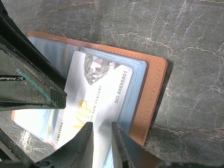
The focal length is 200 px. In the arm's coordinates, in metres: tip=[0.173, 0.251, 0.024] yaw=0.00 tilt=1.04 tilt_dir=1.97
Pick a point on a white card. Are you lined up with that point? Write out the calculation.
White card: pixel (98, 92)
Where the gripper would land, going straight down: (107, 125)
Offset right in the picture ≈ -0.006 m
Offset up in the picture ≈ 0.025 m
Picture right, in the arm's axes = (cos(yaw), sin(yaw)) = (cos(0.00), sin(0.00)) = (1.000, 0.000)
Picture up, in the arm's axes = (-sin(yaw), cos(yaw)) = (0.000, 1.000)
Move = offset right × picture right + offset up × picture up = -0.006 × (1.000, 0.000) + 0.025 × (0.000, 1.000) = (-0.006, 0.025) m
New position = tip + move = (0.173, 0.251) + (-0.006, 0.025) = (0.167, 0.276) m
Length of the move = √((-0.006)² + 0.025²) = 0.026 m
Lined up (within 0.02 m)? 0.026 ≥ 0.02, so no
